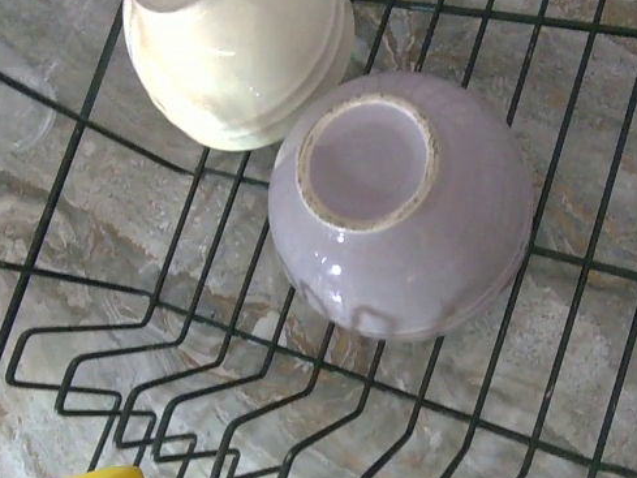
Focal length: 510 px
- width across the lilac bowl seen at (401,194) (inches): 4.0
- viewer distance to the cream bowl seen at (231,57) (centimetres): 21.6
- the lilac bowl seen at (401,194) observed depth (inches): 6.7
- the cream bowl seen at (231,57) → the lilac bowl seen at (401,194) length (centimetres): 11.0
